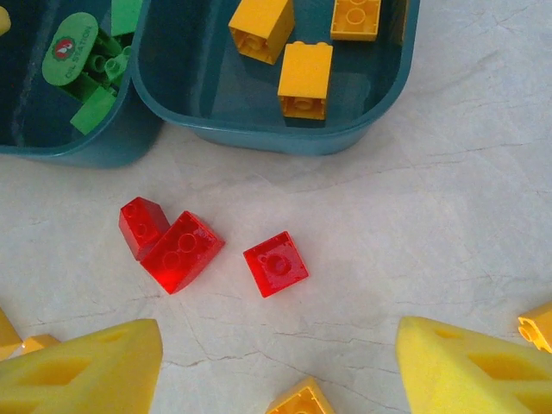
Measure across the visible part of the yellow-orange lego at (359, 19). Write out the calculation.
Real size ≈ 3.2 cm
Edge pixels: (332, 19), (378, 20)
Size in pixels = √((378 - 332)² + (20 - 19)²) = 46 px
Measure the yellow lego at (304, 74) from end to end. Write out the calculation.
Real size ≈ 4.8 cm
Edge pixels: (300, 118), (308, 45)
Size in pixels = √((308 - 300)² + (118 - 45)²) = 73 px
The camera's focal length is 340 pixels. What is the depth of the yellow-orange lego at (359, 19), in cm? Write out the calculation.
Distance from the camera = focal length · real size / size in pixels = 340 · 3.2 / 46 = 23.7 cm
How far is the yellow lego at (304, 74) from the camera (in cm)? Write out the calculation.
Distance from the camera = focal length · real size / size in pixels = 340 · 4.8 / 73 = 22.4 cm
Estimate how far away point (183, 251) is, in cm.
22.3
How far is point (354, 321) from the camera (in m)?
0.22
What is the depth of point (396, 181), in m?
0.23
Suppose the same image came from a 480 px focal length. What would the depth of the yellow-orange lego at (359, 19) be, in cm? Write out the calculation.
Distance from the camera = focal length · real size / size in pixels = 480 · 3.2 / 46 = 33.4 cm
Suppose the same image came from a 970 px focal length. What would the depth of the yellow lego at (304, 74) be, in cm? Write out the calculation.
Distance from the camera = focal length · real size / size in pixels = 970 · 4.8 / 73 = 63.8 cm
